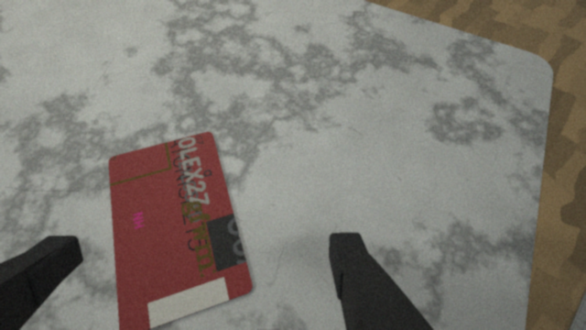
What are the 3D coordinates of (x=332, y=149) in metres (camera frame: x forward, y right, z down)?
(0.162, 0.021, -0.008)

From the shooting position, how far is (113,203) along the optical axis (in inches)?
5.69

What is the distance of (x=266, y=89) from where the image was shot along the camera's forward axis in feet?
0.59

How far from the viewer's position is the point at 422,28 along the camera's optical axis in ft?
0.69

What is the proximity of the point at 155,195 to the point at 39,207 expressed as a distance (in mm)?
54

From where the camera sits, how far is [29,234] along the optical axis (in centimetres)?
13.7

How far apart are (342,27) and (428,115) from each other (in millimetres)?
87

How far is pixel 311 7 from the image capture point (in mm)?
219

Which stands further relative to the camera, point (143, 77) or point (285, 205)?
point (143, 77)

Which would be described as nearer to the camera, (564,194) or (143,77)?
(564,194)

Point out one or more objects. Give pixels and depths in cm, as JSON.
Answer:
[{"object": "card", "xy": [173, 233], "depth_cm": 13.8}]

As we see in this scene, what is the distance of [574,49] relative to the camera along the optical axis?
204mm

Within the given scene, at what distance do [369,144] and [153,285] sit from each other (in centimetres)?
12.3

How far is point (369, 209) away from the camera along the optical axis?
0.15m

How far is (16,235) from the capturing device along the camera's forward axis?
5.40 inches

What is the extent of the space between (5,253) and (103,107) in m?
0.08

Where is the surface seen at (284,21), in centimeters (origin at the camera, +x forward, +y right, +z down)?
(21.1, -0.6, -10.0)

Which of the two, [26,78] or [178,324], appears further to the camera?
[26,78]
